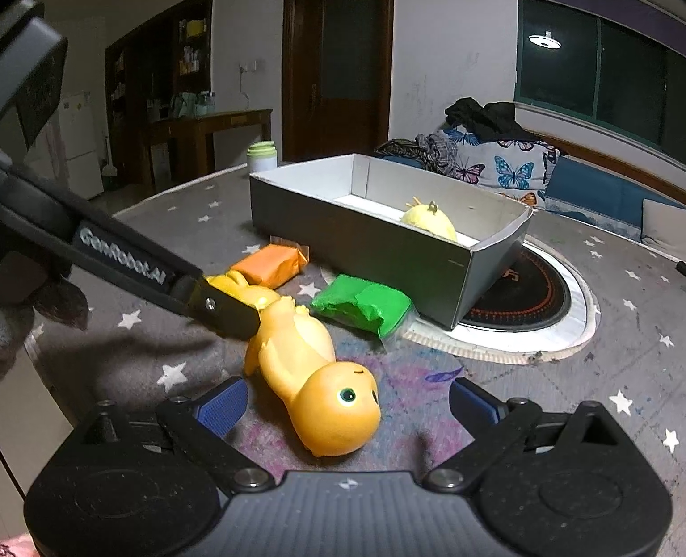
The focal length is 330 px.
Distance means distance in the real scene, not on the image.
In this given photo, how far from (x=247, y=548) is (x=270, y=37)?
99.66 inches

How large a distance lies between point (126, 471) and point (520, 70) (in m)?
2.282

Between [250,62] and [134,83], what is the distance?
1683 millimetres

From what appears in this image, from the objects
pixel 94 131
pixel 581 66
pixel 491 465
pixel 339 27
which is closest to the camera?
pixel 491 465

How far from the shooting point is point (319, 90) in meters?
2.021

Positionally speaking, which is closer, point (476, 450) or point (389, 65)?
point (476, 450)

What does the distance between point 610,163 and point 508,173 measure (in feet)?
3.121

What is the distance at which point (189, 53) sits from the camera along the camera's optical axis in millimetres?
2167

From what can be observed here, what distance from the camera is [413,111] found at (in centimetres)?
184.4

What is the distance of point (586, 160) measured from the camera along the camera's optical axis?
1.657 m

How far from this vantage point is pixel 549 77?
1473 millimetres

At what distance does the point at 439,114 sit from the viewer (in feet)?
5.864

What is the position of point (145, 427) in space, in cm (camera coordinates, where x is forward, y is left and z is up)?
(7.3, 5.5, -4.0)

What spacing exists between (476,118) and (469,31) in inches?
24.07

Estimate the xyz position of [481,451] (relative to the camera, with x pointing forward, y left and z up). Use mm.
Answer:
(63, -31, -39)

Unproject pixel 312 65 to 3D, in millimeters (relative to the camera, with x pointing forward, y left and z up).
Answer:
(1921, 212, 1463)

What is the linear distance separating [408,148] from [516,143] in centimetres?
59.5

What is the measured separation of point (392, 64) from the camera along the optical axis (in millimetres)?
1753

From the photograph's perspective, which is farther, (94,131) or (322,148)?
(94,131)

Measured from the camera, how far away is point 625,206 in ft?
4.735

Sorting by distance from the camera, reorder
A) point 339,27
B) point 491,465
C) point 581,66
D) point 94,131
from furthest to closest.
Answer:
point 94,131
point 339,27
point 581,66
point 491,465

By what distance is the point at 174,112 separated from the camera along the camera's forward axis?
189.5 centimetres

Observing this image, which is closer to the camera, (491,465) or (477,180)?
(491,465)
